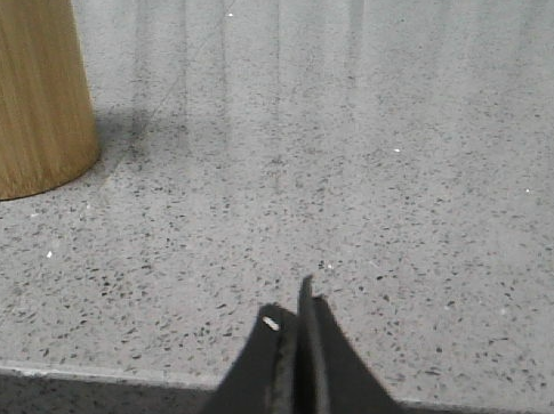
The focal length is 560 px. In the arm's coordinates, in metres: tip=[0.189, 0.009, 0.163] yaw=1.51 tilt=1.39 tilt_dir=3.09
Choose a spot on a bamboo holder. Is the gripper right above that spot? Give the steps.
Bamboo holder: at (0, 62)
Going straight down, the gripper lands: below the image
Error right in the image ≈ -0.122 m
Error up in the image ≈ 0.148 m
Image right, in the arm's axes = (cos(yaw), sin(yaw)) = (cos(1.51), sin(1.51)) = (0.061, 0.998)
Image up, in the arm's axes = (-sin(yaw), cos(yaw)) = (-0.998, 0.061)
Move = error right × image right + error up × image up = -0.122 × (0.061, 0.998) + 0.148 × (-0.998, 0.061) = (-0.155, -0.113) m
Goal = tip + move = (0.189, 0.009) + (-0.155, -0.113) = (0.034, -0.104) m
Length of the move = √((-0.155)² + (-0.113)²) = 0.192 m
Lined up (within 0.02 m)? 0.192 ≥ 0.02, so no
